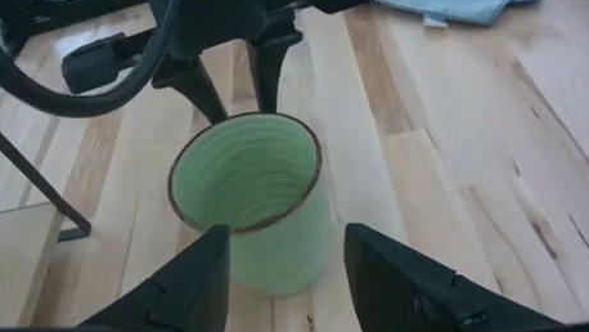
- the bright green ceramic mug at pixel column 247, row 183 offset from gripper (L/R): 1.0 centimeters left
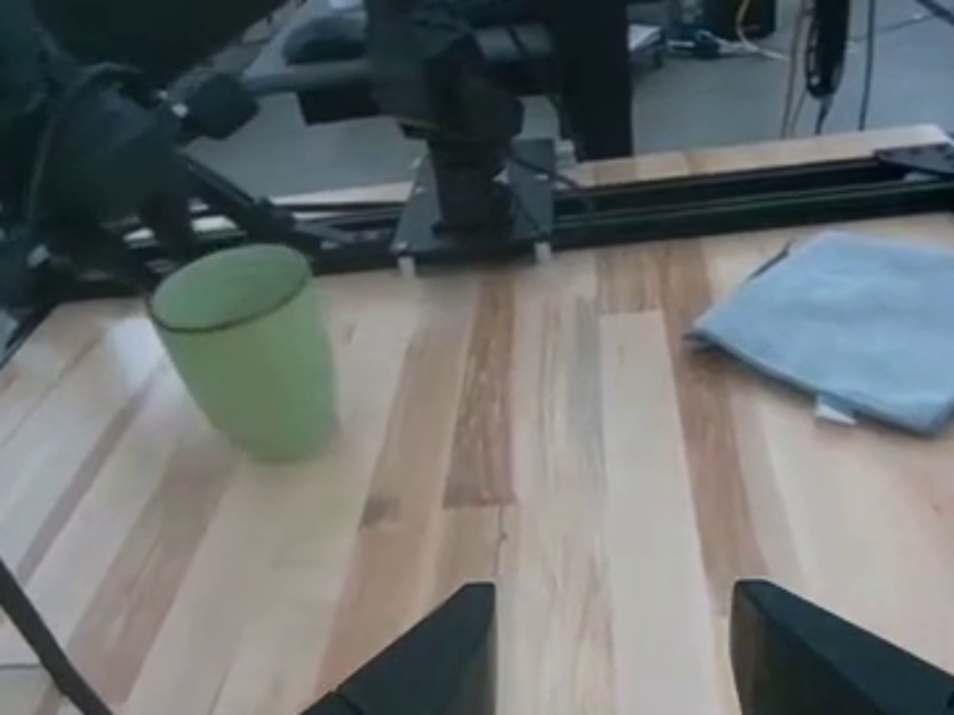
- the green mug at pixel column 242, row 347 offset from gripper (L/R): 16.3 centimeters left
